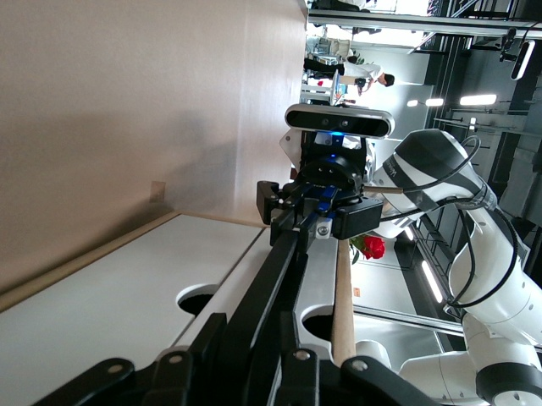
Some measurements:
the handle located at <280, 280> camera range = 19.0 cm
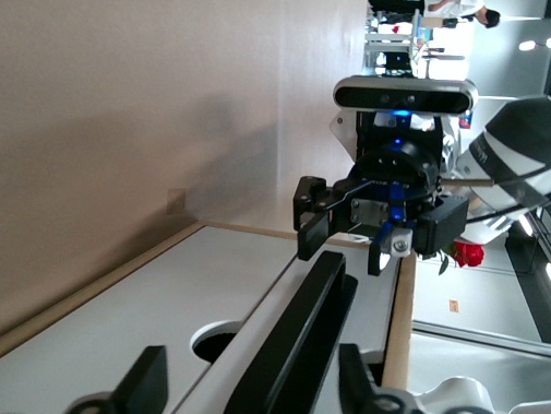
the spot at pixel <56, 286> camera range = 25.7 cm
